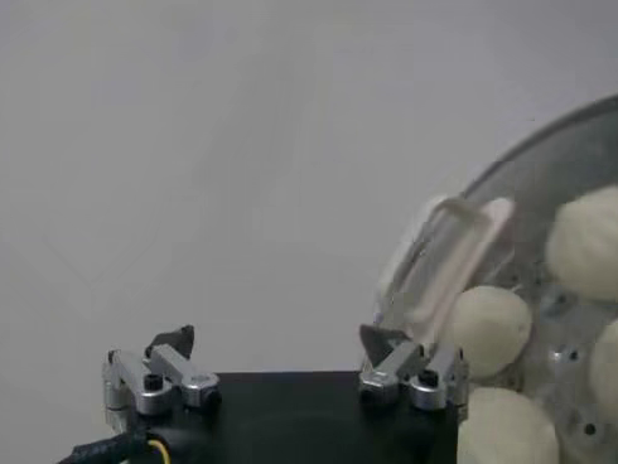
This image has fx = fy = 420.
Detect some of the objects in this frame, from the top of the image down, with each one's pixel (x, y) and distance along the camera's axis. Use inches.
white steamed bun: [491, 325], 12.4 in
white steamed bun: [502, 426], 9.8 in

